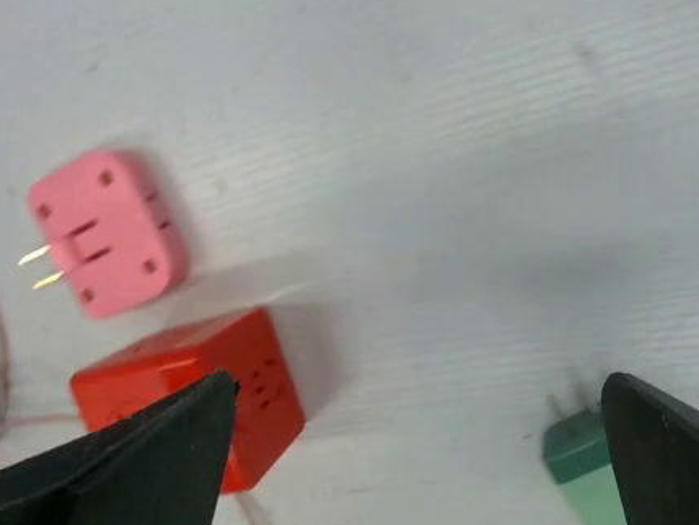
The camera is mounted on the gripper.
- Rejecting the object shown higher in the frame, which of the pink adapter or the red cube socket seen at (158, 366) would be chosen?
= the red cube socket
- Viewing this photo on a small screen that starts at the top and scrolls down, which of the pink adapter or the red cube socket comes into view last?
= the red cube socket
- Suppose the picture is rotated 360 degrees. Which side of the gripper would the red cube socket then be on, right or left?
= left
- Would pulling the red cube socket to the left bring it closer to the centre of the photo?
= no
